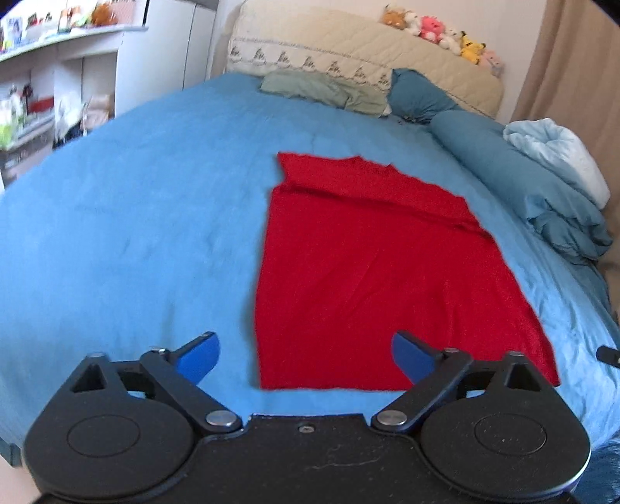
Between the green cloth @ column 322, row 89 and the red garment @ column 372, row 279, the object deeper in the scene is the green cloth.
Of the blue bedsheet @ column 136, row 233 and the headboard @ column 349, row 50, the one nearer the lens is the blue bedsheet.
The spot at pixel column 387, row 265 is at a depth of 0.353m.
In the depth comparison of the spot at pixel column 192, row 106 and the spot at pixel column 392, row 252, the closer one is the spot at pixel column 392, row 252.
